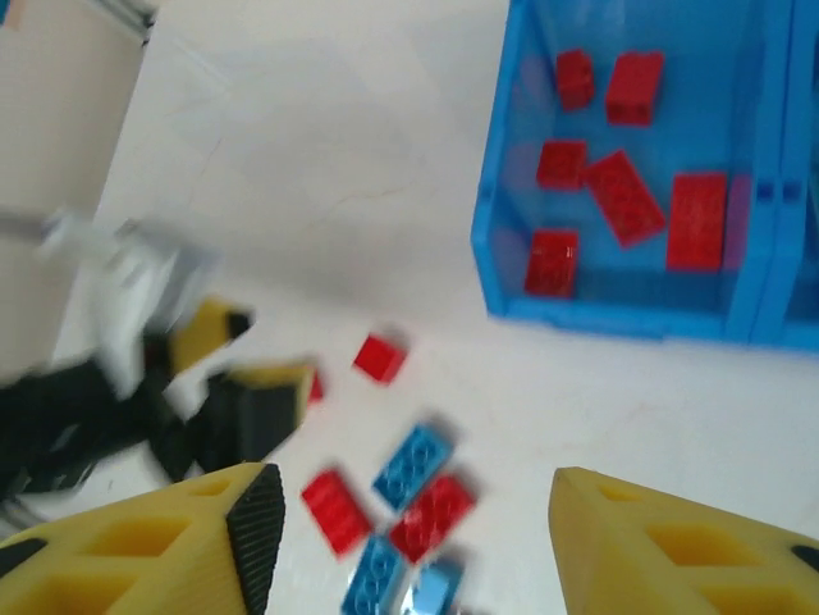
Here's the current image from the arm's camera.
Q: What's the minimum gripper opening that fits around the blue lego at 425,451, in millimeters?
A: The blue lego at 425,451: about 33 mm.
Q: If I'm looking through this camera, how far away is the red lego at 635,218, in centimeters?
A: 35.3 cm or so.
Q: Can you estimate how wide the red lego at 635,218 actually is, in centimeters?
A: The red lego at 635,218: about 3.3 cm.
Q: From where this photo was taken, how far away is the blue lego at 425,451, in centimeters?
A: 38.4 cm.
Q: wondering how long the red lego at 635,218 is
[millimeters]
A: Somewhere around 66 mm.
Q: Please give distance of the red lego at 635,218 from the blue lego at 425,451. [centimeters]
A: approx 22.9 cm
